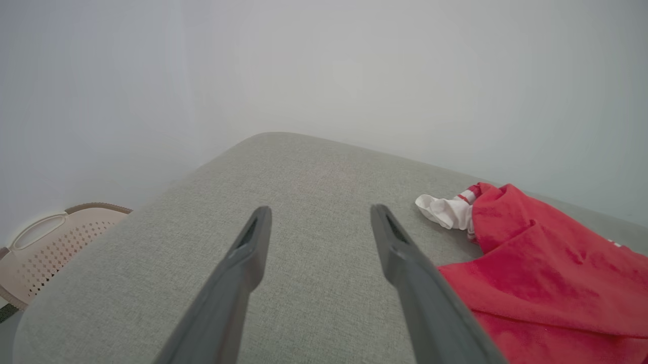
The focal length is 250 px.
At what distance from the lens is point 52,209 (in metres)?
0.51

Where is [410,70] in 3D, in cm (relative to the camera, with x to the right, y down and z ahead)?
(19.9, -23.6, 55.9)

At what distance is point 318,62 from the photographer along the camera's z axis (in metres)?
0.61

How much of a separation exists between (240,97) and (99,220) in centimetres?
47.6

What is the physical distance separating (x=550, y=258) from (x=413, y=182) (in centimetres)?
20.3

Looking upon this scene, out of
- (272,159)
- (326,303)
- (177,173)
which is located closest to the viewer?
(326,303)

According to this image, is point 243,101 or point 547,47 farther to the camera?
point 243,101

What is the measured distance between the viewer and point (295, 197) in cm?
33.7

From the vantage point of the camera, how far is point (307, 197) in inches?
13.35

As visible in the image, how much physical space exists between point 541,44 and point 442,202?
45.5 centimetres

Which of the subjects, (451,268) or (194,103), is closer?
(451,268)

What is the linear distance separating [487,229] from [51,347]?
0.41 meters

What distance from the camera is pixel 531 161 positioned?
57.9cm

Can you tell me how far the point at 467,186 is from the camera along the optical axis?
40.6 centimetres

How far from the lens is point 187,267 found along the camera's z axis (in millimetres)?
240

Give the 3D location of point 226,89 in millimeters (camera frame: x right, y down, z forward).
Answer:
(-276, -245, 714)

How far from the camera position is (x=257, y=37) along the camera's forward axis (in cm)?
62.1

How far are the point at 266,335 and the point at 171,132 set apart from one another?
73.8cm

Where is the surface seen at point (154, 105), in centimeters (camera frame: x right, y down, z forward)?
(-46.0, -19.0, 67.3)

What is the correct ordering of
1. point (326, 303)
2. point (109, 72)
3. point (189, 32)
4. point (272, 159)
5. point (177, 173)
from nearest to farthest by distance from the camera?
1. point (326, 303)
2. point (272, 159)
3. point (109, 72)
4. point (189, 32)
5. point (177, 173)

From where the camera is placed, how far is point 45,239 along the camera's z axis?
1.660 feet

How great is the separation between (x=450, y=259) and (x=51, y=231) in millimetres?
773

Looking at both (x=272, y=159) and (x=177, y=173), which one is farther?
(x=177, y=173)
